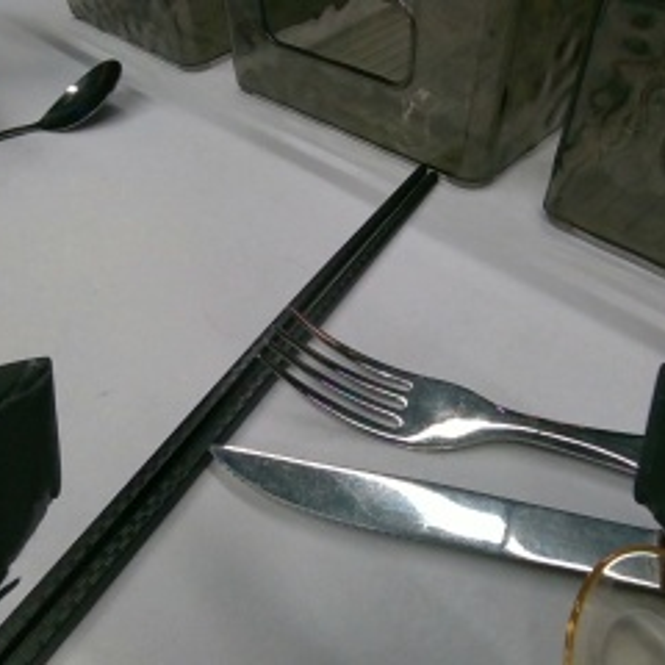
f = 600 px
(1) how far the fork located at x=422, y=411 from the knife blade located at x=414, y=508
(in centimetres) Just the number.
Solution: 3
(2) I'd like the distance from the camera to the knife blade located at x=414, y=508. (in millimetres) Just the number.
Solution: 146
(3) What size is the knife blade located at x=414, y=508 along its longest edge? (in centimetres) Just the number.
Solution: 9
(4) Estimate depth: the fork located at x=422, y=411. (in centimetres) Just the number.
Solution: 16
